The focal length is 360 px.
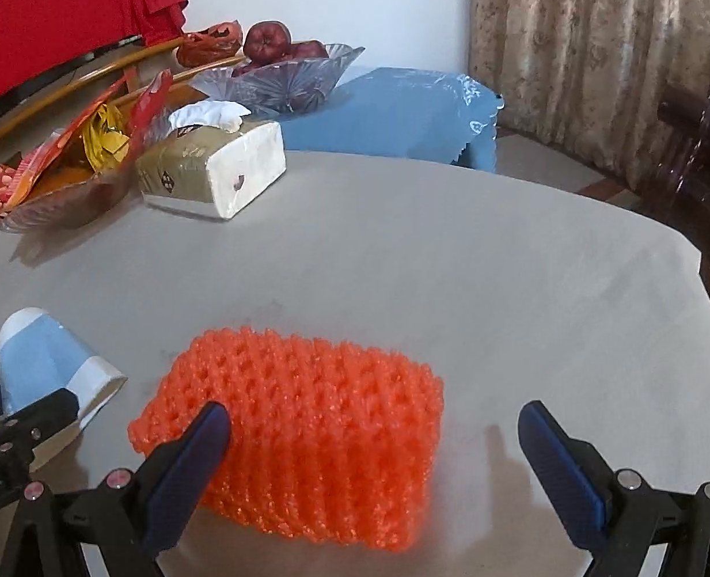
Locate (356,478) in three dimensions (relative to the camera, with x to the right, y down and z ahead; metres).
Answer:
(0.000, 0.053, 0.089)

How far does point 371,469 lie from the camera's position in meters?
0.09

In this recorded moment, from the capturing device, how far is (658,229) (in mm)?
214

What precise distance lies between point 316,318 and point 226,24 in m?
1.32

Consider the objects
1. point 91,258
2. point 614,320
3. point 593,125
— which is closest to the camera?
point 614,320

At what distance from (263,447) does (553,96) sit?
2061 millimetres

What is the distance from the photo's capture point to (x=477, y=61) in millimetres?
1816

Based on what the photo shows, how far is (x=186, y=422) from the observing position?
4.10 inches

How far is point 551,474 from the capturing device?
0.249 ft

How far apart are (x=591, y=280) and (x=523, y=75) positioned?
1.99 meters

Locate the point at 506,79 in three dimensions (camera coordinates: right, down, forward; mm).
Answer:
(857, -1237, 1663)

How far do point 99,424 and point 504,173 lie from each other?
156.5 centimetres

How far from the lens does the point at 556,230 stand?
21.5 centimetres

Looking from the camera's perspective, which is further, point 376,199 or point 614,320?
point 376,199

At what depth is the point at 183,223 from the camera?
26.2cm

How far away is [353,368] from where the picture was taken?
110 millimetres

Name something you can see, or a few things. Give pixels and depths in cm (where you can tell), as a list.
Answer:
- fruit bowl (288, 76): 38.7 cm
- orange foam fruit net (304, 432)

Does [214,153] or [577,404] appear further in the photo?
[214,153]
